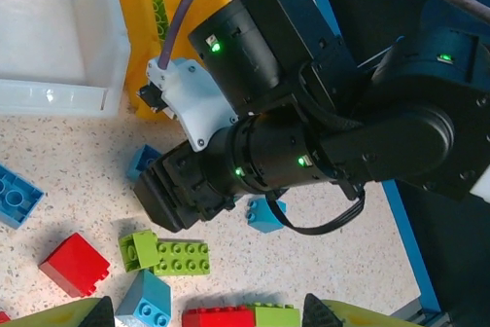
In this picture, the red brick at column 219, row 319 is positioned, with respect to the small blue brick at column 144, row 302, to the right.
The lime green brick at column 277, row 315 and the red block at column 74, row 263 differ in distance from the gripper's fingertips, and the closer object is the red block.
If the red block at column 74, row 263 were picked up and set down at the green lego at column 170, row 254, it would have traveled across the image to the right.
Compared with the white bin at column 39, row 97, the red brick at column 219, row 319 sits to the right in the photo.
the on-screen vertical direction for getting the red block at column 74, row 263 to the white bin at column 39, row 97 is up
